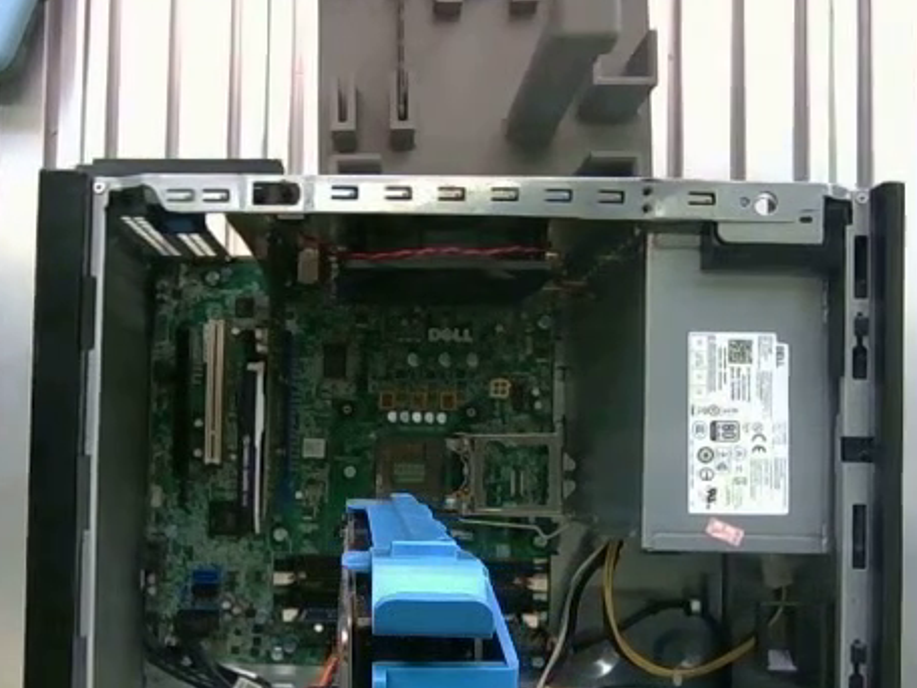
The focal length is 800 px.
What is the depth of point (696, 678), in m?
0.47
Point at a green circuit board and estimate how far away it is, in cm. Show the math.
Position in the image: (298, 403)
Endpoints: (152, 460), (548, 468)
Apparent size = √((548 − 152)² + (468 − 460)²) = 396 px
True size ≈ 23.9 cm
Depth = focal length × true size / apparent size = 800 × 23.9 / 396 = 48.3 cm
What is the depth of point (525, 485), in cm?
47.8
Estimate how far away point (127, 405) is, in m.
0.45
